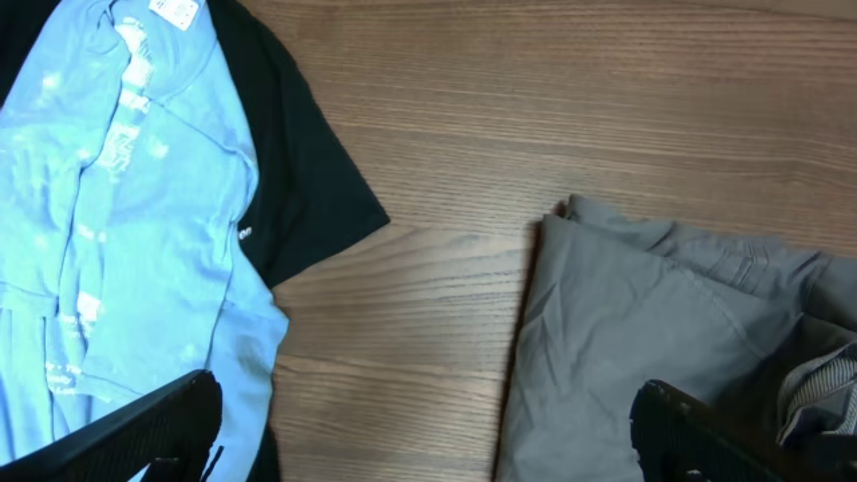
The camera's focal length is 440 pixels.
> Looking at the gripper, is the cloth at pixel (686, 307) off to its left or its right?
The cloth at pixel (686, 307)? right.
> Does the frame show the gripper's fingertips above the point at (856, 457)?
Yes.
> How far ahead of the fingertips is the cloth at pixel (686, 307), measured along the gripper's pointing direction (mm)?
Around 206 mm forward.
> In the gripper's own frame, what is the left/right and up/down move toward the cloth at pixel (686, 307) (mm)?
Move the gripper 197 mm right and 119 mm down.
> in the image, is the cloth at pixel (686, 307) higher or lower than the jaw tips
The cloth at pixel (686, 307) is higher in the image.
